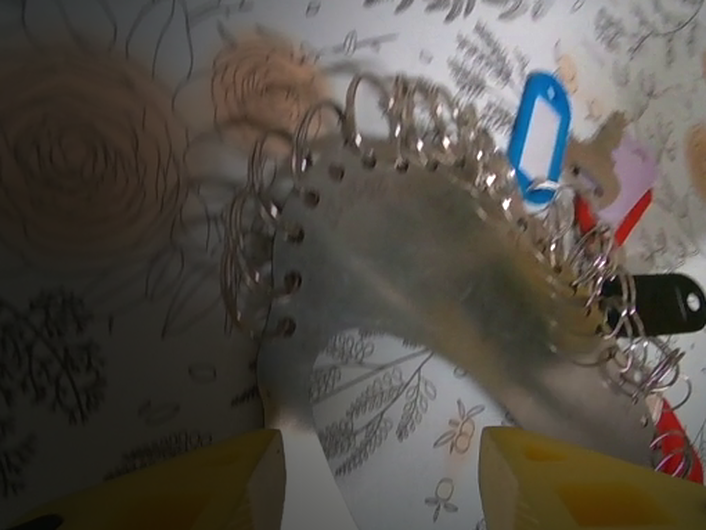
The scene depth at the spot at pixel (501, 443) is 81 mm.
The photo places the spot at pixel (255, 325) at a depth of 114 mm.
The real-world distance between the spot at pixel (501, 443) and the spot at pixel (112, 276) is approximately 73 mm.
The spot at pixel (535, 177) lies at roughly 170 mm from the camera.
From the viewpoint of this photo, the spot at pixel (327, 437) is 121 mm away.
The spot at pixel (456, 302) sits 145 mm from the camera.
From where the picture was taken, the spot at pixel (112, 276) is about 100 mm away.
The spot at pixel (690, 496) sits 64 mm from the camera.
